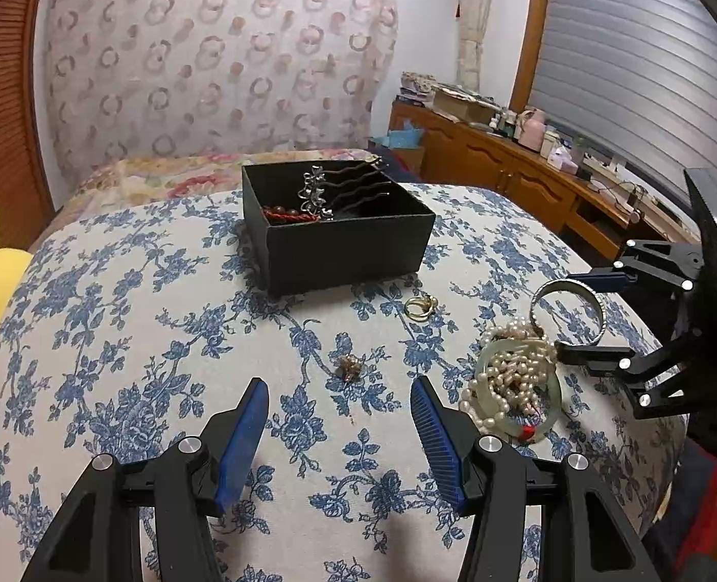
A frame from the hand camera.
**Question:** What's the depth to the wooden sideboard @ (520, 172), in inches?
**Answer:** Along the camera's viewing axis, the wooden sideboard @ (520, 172) is 51.1 in out.

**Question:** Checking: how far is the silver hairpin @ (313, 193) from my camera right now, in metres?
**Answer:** Along the camera's viewing axis, the silver hairpin @ (313, 193) is 0.296 m out.

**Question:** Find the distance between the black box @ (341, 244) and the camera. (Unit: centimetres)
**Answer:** The distance from the camera to the black box @ (341, 244) is 21.1 cm.

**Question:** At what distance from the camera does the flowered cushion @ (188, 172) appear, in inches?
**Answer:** Along the camera's viewing axis, the flowered cushion @ (188, 172) is 41.9 in out.

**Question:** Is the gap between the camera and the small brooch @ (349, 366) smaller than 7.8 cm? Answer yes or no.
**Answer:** no

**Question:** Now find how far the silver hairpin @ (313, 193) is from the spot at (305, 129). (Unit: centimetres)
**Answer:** The vector from the spot at (305, 129) to the silver hairpin @ (313, 193) has a length of 194.5 cm.

